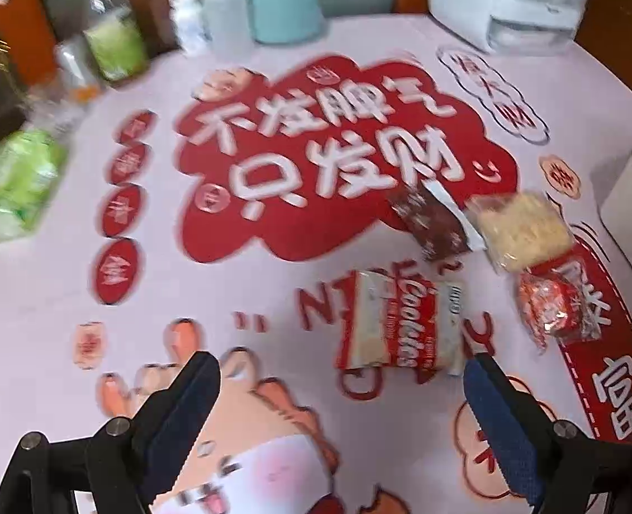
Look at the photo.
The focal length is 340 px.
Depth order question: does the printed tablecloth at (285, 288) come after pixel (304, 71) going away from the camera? No
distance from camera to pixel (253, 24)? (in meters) Looks like 0.403 meters.
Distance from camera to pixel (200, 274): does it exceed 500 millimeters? No
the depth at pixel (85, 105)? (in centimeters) Depth: 40.4 centimeters.
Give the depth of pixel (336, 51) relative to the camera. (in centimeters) Approximately 41.0 centimeters.
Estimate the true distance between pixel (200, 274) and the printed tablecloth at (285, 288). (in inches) Approximately 2.7 inches.
